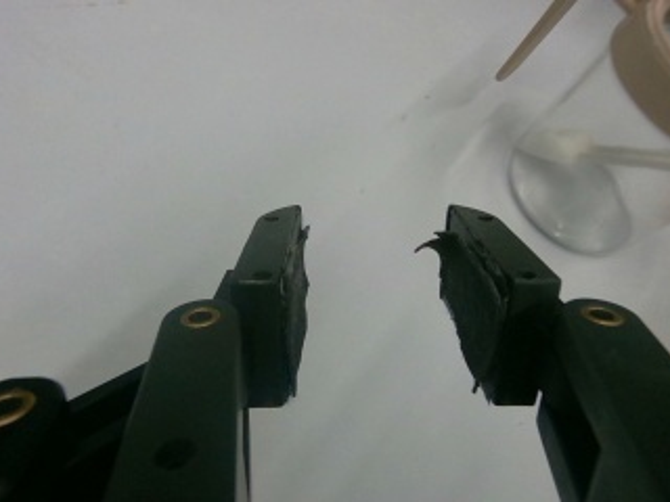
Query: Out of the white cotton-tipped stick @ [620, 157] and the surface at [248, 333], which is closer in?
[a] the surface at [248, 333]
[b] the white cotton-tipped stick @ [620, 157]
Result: [a] the surface at [248, 333]
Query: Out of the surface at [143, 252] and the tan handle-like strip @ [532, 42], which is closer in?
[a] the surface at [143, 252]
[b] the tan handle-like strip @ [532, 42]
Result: [a] the surface at [143, 252]
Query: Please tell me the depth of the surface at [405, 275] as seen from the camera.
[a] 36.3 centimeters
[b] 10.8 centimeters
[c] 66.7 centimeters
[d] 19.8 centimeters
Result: [d] 19.8 centimeters
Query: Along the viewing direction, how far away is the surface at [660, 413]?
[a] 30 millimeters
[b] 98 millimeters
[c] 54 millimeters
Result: [c] 54 millimeters
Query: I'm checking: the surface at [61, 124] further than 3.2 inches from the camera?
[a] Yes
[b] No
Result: [a] Yes
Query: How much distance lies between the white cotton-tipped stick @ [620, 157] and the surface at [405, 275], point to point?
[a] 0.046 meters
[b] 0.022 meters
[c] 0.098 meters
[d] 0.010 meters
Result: [c] 0.098 meters
